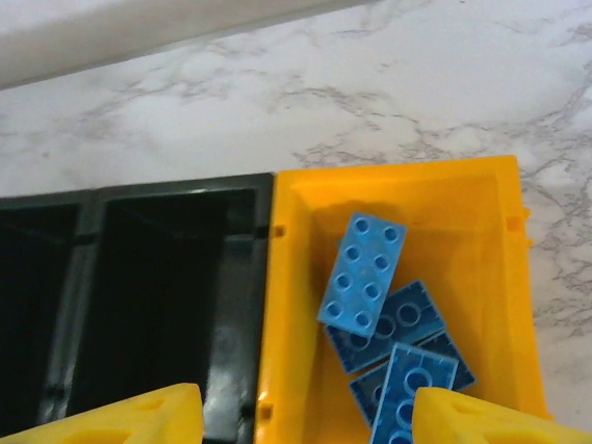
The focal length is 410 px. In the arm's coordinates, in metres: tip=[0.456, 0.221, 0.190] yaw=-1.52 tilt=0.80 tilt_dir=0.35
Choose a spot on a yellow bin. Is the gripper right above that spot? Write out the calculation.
Yellow bin: at (498, 179)
Where the gripper would land: (379, 397)
Error right in the picture ~ 0.064 m
Error up in the picture ~ 0.097 m
Picture right, in the arm's axes = (cos(yaw), sin(yaw)) = (cos(-1.52), sin(-1.52)) = (0.051, -0.999)
Picture up, in the arm's axes = (-sin(yaw), cos(yaw)) = (0.999, 0.051)
Move = error right * picture right + error up * picture up = 0.064 * (0.051, -0.999) + 0.097 * (0.999, 0.051) = (0.100, -0.059) m
Target = tip + move = (0.456, 0.221) + (0.100, -0.059) = (0.556, 0.162) m
Length of the move = sqrt(0.100**2 + (-0.059)**2) = 0.116 m
Lined up (within 0.02 m)? 0.116 >= 0.02, so no
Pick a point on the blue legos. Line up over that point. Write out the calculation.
Blue legos: at (363, 272)
Where the gripper would land: (379, 397)
Error right in the picture ~ -0.004 m
Error up in the picture ~ 0.063 m
Picture right, in the arm's axes = (cos(yaw), sin(yaw)) = (cos(-1.52), sin(-1.52)) = (0.051, -0.999)
Picture up, in the arm's axes = (-sin(yaw), cos(yaw)) = (0.999, 0.051)
Move = error right * picture right + error up * picture up = -0.004 * (0.051, -0.999) + 0.063 * (0.999, 0.051) = (0.063, 0.007) m
Target = tip + move = (0.456, 0.221) + (0.063, 0.007) = (0.519, 0.228) m
Length of the move = sqrt(0.063**2 + 0.007**2) = 0.063 m
Lined up already (within 0.02 m)? 0.063 >= 0.02, so no
